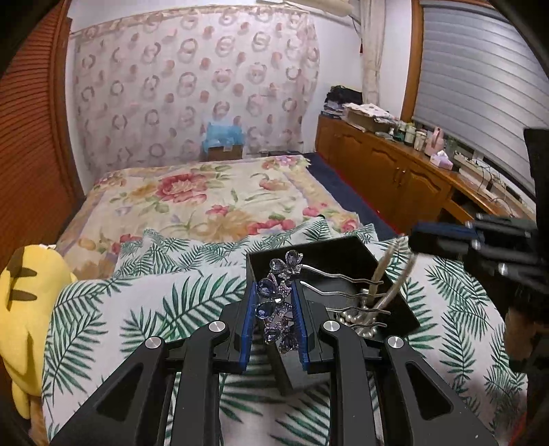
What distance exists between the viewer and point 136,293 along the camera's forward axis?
0.201 metres

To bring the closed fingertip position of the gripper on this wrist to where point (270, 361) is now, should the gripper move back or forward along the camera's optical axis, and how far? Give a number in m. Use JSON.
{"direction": "forward", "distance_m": 0.032}

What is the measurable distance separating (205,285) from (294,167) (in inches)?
44.13

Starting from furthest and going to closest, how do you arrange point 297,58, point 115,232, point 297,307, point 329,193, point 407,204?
1. point 297,58
2. point 407,204
3. point 329,193
4. point 115,232
5. point 297,307

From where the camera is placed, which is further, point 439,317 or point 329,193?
point 329,193

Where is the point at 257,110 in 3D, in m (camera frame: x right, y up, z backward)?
(-0.148, 1.125, -1.703)

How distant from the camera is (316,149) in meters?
2.107

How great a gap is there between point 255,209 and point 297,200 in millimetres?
204

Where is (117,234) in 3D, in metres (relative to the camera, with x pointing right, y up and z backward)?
(-0.597, -0.003, -0.644)

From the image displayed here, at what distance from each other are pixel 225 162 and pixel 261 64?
1.091 metres

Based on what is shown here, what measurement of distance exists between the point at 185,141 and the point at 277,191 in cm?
123.1

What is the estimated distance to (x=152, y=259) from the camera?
0.484m

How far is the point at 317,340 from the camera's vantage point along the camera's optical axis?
7.5 cm

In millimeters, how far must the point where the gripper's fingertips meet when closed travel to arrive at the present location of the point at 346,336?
66

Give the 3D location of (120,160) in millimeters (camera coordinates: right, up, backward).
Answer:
(-1410, 675, -1476)

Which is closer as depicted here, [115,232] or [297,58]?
[115,232]

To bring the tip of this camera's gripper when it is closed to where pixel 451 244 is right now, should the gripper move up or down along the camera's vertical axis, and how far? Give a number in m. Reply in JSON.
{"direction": "up", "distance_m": 0.028}

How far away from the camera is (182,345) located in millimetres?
70

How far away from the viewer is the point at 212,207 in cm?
83.9

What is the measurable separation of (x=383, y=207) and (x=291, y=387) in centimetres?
154.8

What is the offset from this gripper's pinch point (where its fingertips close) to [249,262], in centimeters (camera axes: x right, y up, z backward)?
(-2.1, 0.9, -5.5)

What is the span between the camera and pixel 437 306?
0.216m

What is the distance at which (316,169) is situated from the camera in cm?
122.0

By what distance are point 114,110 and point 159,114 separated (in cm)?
44.4

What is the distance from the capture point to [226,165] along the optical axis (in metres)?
1.171

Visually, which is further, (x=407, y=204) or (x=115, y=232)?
(x=407, y=204)

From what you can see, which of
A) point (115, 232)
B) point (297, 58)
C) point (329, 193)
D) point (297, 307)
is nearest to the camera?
point (297, 307)
